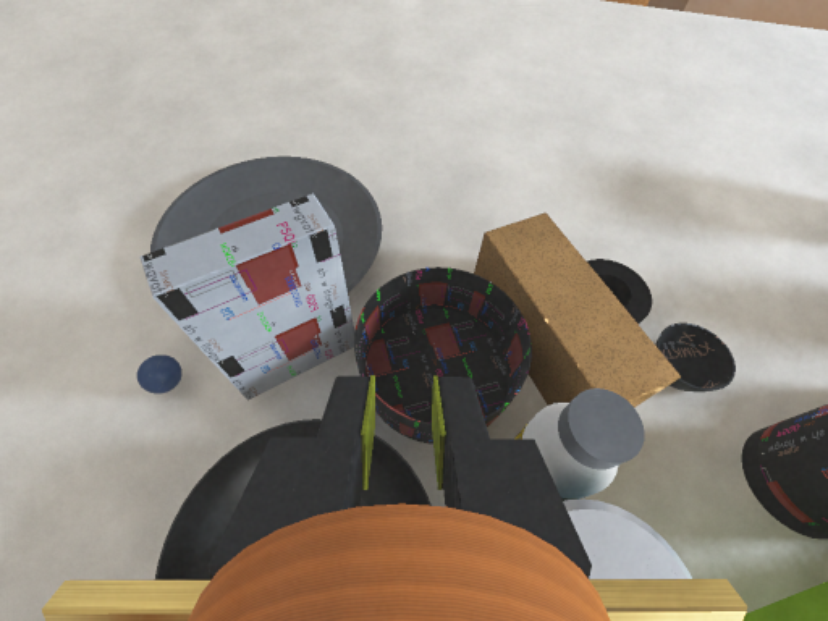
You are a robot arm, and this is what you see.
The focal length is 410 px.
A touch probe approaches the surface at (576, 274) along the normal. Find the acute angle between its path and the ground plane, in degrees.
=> 90
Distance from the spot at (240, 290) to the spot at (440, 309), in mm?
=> 168
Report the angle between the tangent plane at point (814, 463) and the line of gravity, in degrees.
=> 0
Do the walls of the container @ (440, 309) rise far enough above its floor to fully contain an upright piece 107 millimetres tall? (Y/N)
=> N
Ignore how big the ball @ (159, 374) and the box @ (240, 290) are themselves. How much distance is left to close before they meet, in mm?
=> 33
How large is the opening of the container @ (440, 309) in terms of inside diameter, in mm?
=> 110
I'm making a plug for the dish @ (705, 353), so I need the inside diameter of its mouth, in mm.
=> 50
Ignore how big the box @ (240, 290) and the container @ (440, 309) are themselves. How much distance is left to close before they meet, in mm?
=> 7
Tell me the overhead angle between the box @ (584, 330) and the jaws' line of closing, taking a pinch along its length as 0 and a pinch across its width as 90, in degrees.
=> 66
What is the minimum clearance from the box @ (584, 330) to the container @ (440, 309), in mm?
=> 5
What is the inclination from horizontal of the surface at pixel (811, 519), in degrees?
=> 90
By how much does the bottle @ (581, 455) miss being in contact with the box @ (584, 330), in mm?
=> 19
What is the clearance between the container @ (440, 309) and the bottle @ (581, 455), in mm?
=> 15
